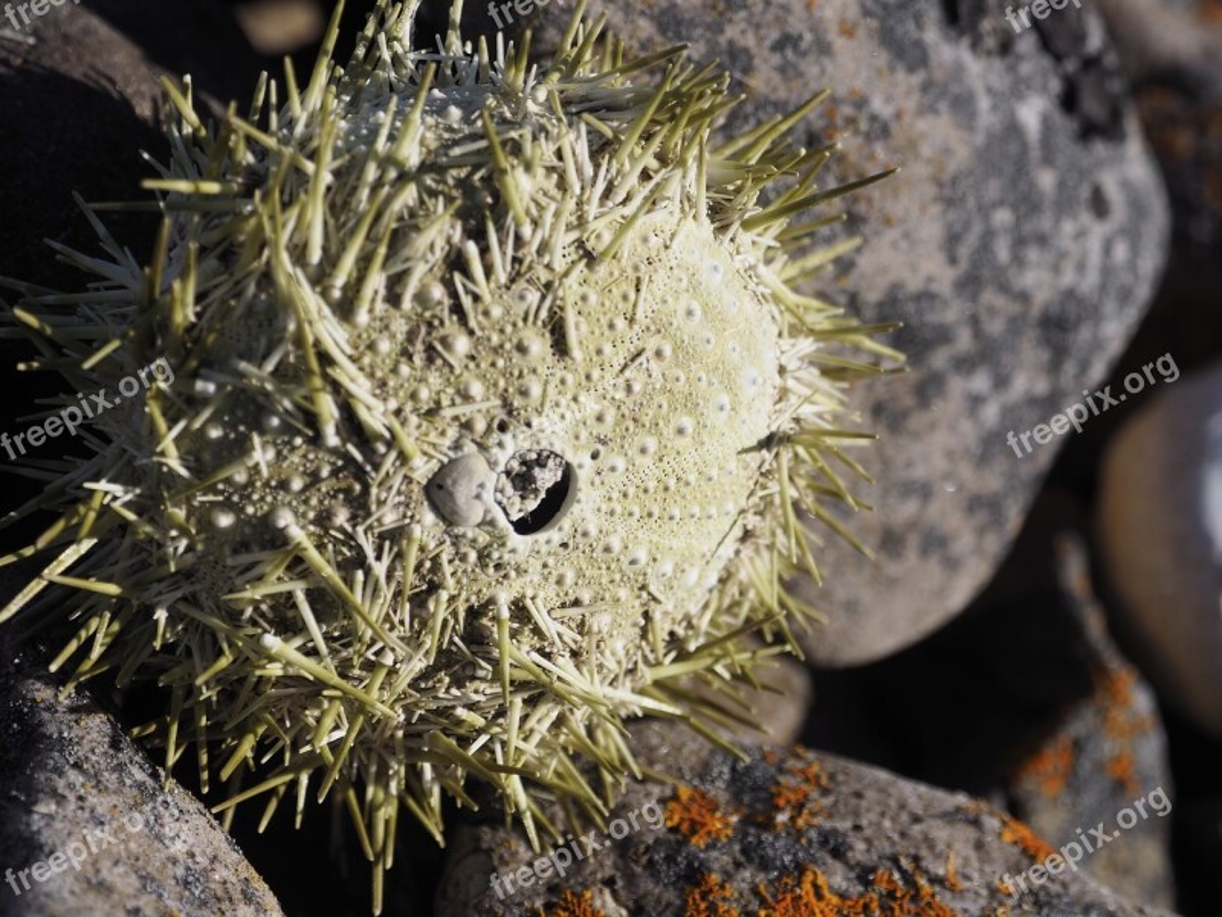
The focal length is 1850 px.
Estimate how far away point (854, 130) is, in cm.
17.1
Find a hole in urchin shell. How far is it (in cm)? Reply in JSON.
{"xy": [535, 489], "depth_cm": 13.4}
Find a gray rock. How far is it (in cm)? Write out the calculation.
Position in the image: (1103, 758)
Endpoints: (1066, 535), (1121, 893)
Size in pixels = √((1121 - 1066)² + (893 - 535)²) = 362 px
True size ≈ 4.0 cm
Depth = focal length · true size / size in pixels = 1850 · 4.0 / 362 = 20.4 cm
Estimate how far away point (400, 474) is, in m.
0.132
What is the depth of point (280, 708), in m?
0.140
